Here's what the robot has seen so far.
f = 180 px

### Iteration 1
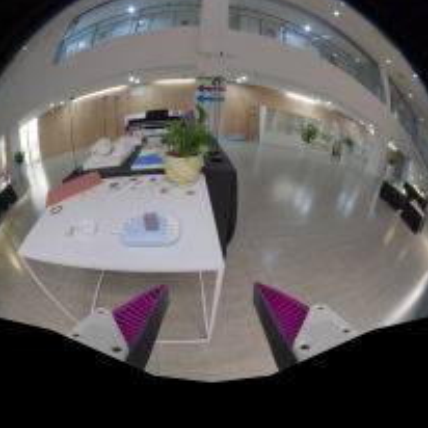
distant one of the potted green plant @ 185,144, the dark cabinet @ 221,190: dark cabinet
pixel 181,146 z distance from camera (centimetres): 70.5
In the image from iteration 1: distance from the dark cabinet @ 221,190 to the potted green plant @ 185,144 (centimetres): 48.4

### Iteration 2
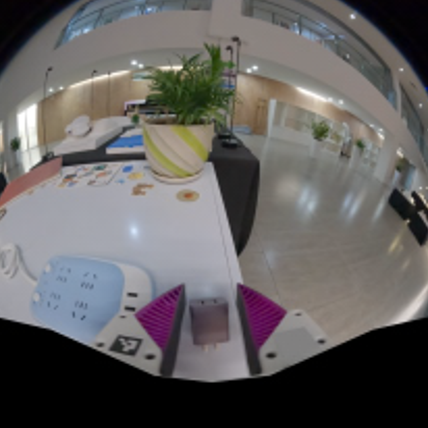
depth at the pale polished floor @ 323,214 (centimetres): 196.2
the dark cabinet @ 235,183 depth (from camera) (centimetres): 74.2
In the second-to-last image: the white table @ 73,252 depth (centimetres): 42.6
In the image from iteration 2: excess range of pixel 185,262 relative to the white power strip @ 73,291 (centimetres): 11.0
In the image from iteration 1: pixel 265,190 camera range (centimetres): 271.8
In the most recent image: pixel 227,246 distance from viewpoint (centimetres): 29.5
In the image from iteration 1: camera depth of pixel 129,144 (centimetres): 140.5
